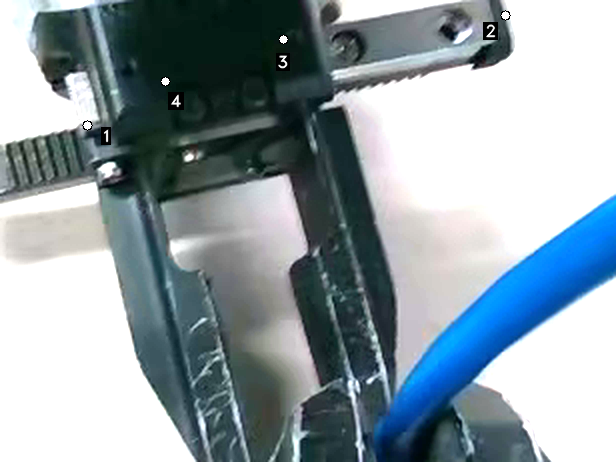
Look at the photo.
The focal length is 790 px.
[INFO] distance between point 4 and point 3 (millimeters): 19
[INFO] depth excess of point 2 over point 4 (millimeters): 26
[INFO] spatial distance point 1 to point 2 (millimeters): 77
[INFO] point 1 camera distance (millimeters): 135
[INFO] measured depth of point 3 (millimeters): 125
